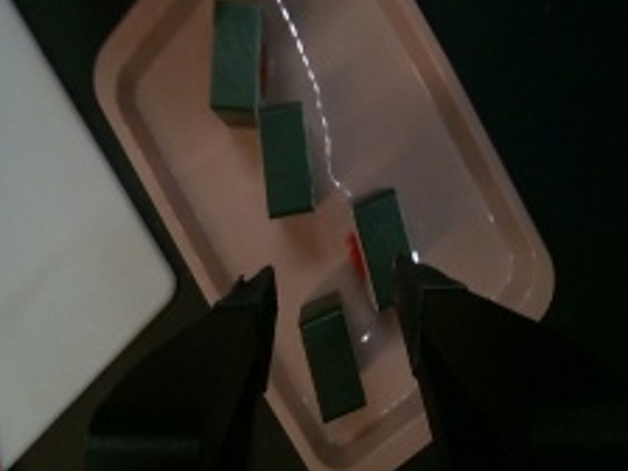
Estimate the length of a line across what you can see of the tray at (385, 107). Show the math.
True size ~ 15.2 cm
Opposite edges: (185, 259), (465, 99)
Size in pixels = sqrt((465 - 185)**2 + (259 - 99)**2) = 322 px
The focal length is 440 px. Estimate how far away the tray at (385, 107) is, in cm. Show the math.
Distance from the camera = focal length * true size / size in pixels = 440 * 15.2 / 322 = 20.8 cm
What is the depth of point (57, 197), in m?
0.222
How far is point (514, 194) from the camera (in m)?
0.222
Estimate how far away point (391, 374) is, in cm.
23.0
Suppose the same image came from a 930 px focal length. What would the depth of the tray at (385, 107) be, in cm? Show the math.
Distance from the camera = focal length * true size / size in pixels = 930 * 15.2 / 322 = 43.9 cm
